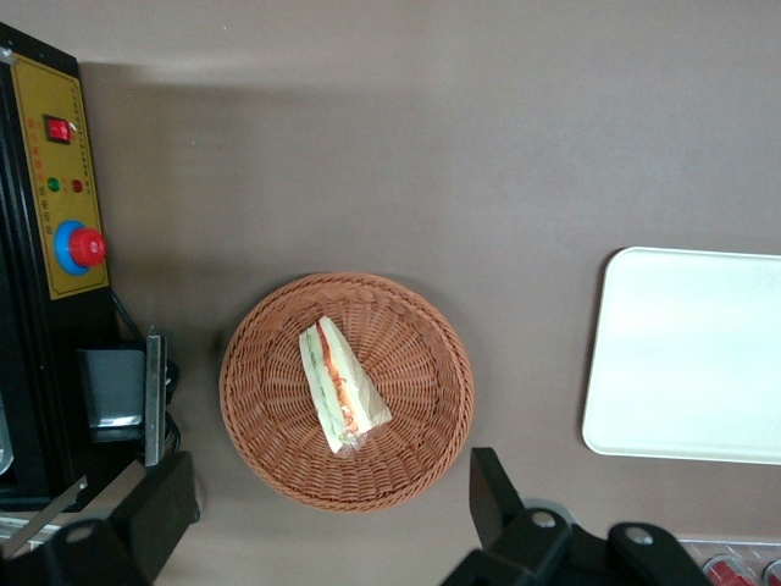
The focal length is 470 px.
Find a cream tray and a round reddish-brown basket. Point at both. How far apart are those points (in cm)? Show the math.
Cream tray: at (683, 354), depth ≈ 58.4 cm
Round reddish-brown basket: at (428, 452), depth ≈ 57.6 cm
Gap in the image plane ≈ 33.8 cm
Depth gap = 58.4 - 57.6 = 0.8 cm
Total distance = √(gap in the image plane² + depth gap²) = √(33.8² + 0.8²) = 33.8 cm
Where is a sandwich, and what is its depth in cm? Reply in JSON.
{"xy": [341, 387], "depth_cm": 49.7}
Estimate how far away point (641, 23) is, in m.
0.515
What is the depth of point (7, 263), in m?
0.432
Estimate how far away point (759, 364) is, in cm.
58.5
